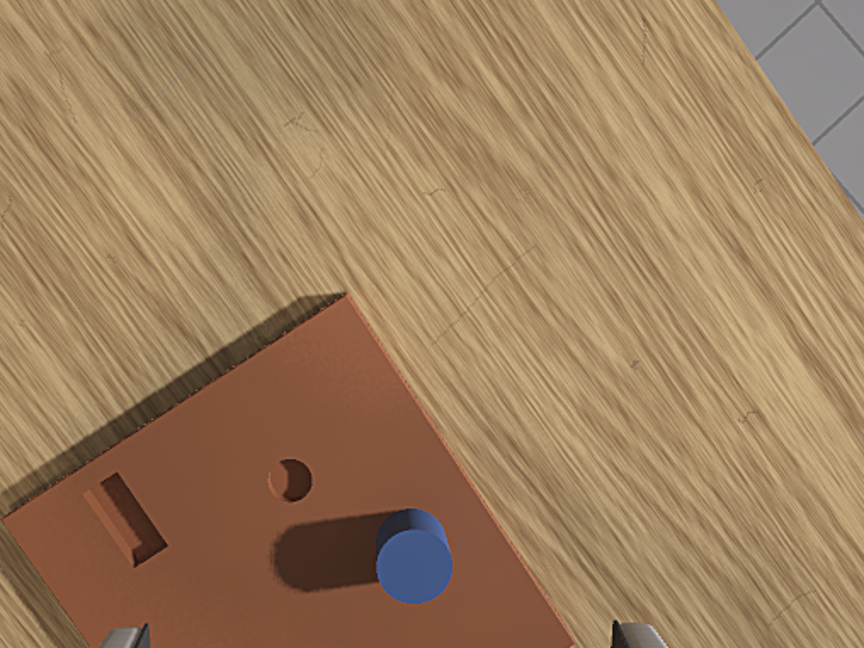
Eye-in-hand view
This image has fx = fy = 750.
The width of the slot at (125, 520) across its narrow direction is 0.012 m.
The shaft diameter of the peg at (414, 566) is 0.021 m.
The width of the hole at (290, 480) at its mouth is 0.013 m.
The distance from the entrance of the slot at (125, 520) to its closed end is 0.005 m.
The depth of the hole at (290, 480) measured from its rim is 0.004 m.
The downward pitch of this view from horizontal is 82°.
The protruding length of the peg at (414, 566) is 0.017 m.
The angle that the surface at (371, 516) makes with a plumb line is 89°.
